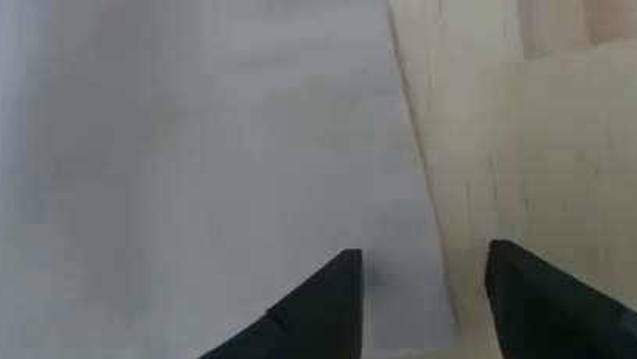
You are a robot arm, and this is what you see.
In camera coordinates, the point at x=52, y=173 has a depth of 144 millimeters.
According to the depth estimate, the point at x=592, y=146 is 102 millimeters from the camera.
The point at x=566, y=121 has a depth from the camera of 104 millimeters.
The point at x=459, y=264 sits 110 millimeters from the camera.
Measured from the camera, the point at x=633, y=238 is 99 millimeters away.
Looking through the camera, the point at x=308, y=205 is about 121 millimeters away.
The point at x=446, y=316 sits 111 millimeters from the camera.
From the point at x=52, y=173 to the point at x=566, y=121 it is 132 millimeters.
